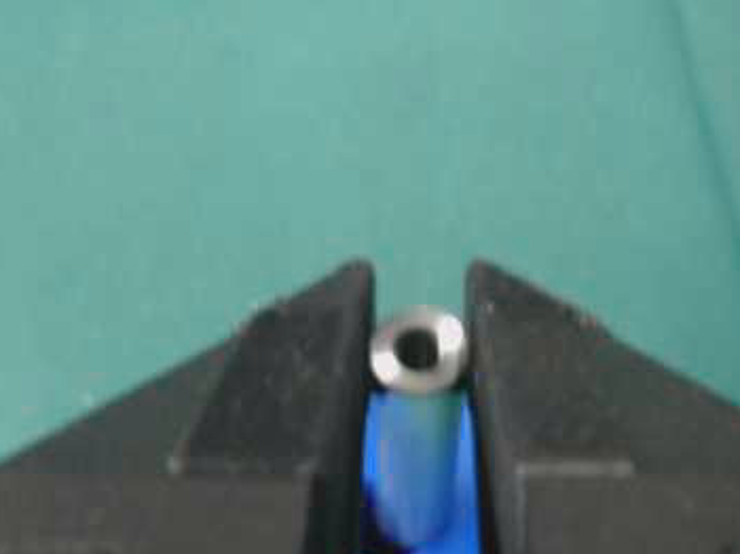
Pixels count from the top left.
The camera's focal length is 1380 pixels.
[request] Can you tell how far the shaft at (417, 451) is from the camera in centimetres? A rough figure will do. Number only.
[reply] 16
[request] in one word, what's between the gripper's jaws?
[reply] tube
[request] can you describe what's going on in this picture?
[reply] two black gripper jaws come in from the bottom, with a shiny silver, round piece with a dark hole between them. there's a bright blue area just below it. the background is a plain teal surface, and the whole photo is a bit blurry.
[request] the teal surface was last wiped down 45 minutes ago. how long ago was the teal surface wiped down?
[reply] 45 minutes ago
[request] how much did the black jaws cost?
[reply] i can't tell their price from the photo.
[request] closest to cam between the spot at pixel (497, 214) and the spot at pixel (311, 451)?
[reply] spot at pixel (311, 451)
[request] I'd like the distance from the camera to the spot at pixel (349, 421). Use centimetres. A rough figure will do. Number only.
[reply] 13
